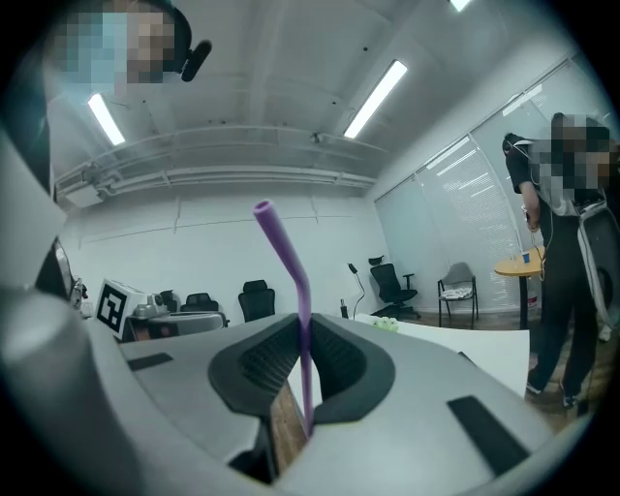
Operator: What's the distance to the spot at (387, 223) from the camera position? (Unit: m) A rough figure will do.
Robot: 2.76 m
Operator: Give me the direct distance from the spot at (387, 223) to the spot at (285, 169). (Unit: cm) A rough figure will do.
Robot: 220 cm
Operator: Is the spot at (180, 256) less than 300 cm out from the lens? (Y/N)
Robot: Y
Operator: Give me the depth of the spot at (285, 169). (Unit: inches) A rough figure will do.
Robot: 82 in
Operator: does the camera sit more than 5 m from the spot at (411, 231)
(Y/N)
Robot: N
